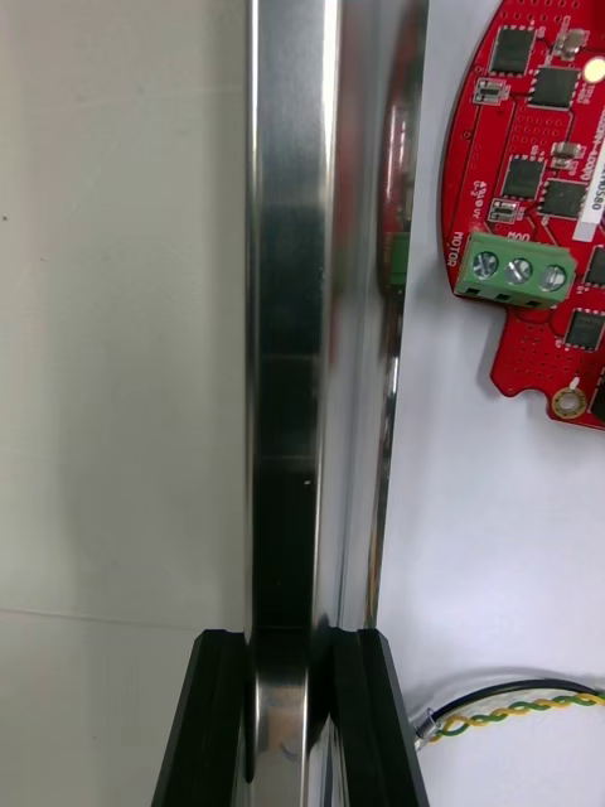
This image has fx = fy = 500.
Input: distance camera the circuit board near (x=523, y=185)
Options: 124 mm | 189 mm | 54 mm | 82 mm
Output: 82 mm
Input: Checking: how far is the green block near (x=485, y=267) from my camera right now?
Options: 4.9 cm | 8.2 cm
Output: 8.2 cm
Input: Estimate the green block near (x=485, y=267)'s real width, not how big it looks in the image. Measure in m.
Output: 0.011 m
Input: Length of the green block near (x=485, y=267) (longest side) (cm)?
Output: 1.8 cm
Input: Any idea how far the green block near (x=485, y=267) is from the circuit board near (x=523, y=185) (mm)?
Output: 15 mm
